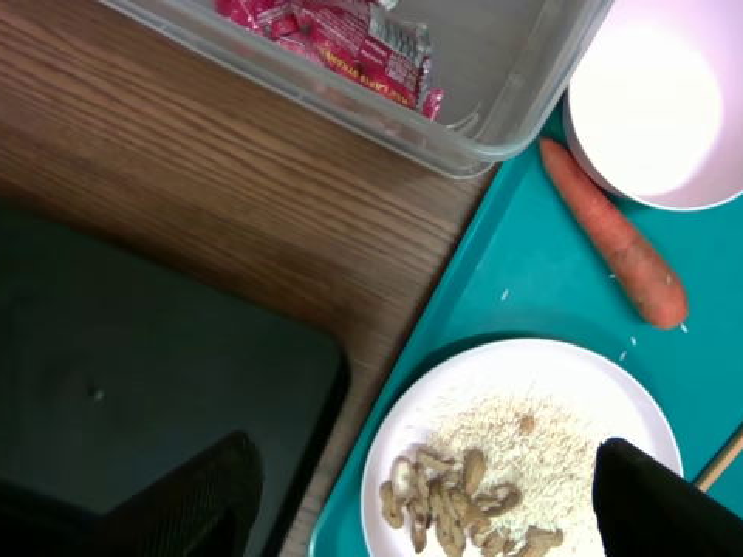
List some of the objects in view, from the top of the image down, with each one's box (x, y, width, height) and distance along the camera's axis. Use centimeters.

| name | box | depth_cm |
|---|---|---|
| clear plastic container | [102, 0, 509, 178] | 29.2 |
| red candy wrapper | [299, 0, 144, 118] | 24.4 |
| orange carrot | [540, 138, 149, 192] | 27.8 |
| white plate | [361, 339, 322, 218] | 29.3 |

